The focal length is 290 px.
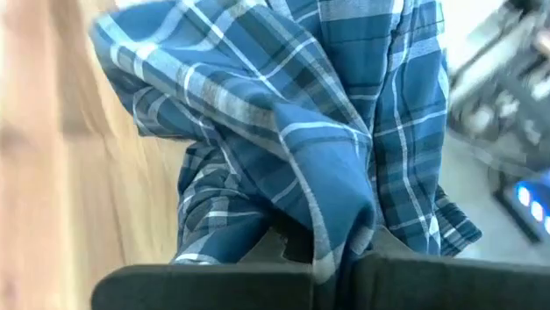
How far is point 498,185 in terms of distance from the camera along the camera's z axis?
6.969ft

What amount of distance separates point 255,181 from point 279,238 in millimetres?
29

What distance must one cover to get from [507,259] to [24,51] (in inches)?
94.94

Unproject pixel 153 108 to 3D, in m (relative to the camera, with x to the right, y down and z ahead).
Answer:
(-0.046, -0.018, 0.108)

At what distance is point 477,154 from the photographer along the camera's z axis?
2374 mm

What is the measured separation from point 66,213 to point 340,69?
23.4 cm

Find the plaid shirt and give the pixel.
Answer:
(331, 248)

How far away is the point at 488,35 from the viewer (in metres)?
2.402

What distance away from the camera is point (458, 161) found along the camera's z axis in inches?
86.33

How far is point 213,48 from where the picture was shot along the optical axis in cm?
9.9

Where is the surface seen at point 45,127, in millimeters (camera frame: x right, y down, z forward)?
(-203, -24, 250)

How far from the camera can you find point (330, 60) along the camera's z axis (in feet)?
0.328

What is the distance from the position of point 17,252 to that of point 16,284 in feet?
0.071

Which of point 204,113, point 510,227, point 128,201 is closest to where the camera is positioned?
point 204,113

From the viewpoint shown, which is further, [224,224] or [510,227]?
[510,227]

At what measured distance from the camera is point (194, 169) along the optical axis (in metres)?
0.117

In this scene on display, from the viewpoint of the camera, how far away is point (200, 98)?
90 millimetres

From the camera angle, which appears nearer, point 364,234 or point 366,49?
point 364,234
